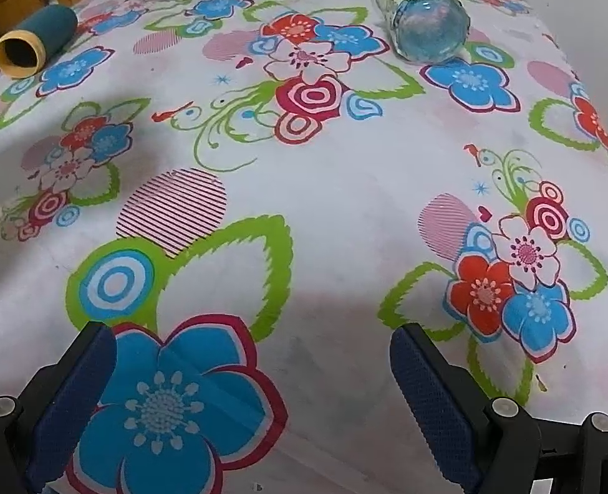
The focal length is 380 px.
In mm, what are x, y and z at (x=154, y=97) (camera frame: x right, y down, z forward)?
(-108, -110, 252)

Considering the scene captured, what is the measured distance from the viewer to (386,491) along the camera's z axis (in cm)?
11.2

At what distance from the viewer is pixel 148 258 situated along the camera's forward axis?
0.170 metres

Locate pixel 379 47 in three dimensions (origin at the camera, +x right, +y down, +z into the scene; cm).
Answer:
(6.7, -16.4, 28.5)

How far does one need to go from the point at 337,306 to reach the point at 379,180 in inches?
2.93

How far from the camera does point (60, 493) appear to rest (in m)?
0.104

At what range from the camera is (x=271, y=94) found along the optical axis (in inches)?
9.53

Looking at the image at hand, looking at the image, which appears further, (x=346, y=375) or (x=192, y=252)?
(x=192, y=252)

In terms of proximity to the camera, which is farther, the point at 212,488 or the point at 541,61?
the point at 541,61

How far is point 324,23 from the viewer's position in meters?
0.318

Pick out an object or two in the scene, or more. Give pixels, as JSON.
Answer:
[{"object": "clear bottle", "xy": [424, 10]}]

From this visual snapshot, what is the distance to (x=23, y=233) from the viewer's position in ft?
0.592

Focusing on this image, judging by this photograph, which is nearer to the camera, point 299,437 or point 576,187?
point 299,437

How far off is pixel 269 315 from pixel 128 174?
124mm

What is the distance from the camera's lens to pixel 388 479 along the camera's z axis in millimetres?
115

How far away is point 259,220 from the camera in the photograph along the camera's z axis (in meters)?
0.182

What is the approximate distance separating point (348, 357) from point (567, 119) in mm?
246

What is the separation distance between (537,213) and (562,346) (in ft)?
0.245
